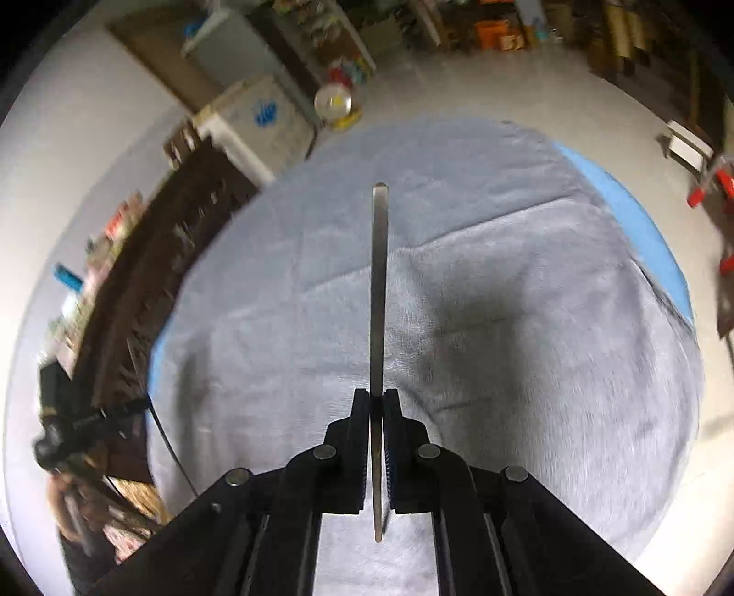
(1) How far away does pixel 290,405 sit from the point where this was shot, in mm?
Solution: It's about 264 millimetres away.
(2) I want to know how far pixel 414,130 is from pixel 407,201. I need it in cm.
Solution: I'd say 20.3 centimetres.
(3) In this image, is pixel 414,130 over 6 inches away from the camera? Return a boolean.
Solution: True
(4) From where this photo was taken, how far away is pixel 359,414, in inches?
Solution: The camera is 4.0 inches from pixel 359,414.
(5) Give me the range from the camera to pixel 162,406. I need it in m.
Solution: About 0.380 metres.
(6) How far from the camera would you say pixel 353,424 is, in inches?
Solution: I'd say 3.7 inches.
